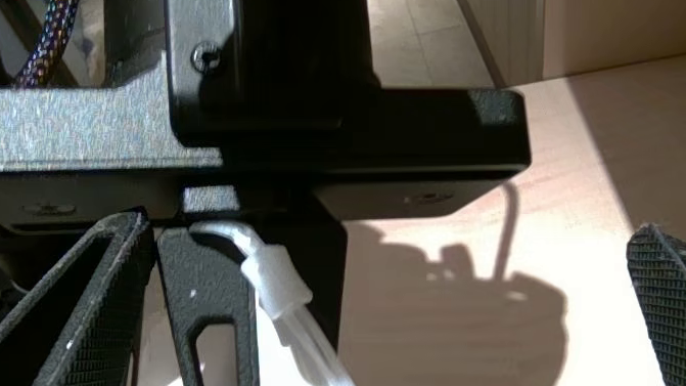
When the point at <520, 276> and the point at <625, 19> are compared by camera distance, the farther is the point at <625, 19>.
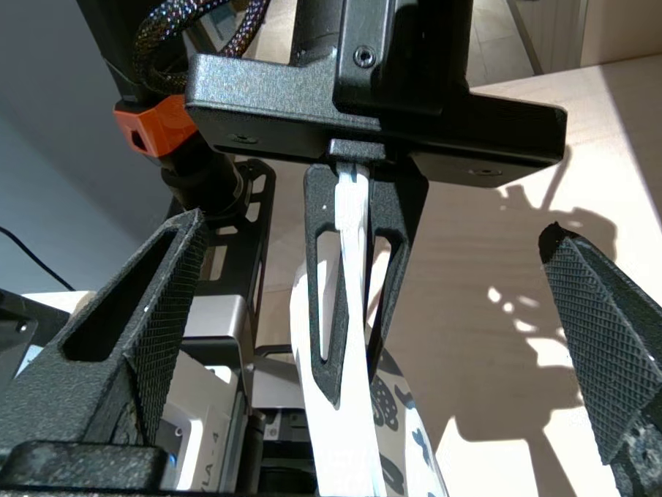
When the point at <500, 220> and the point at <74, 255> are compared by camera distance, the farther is the point at <74, 255>.
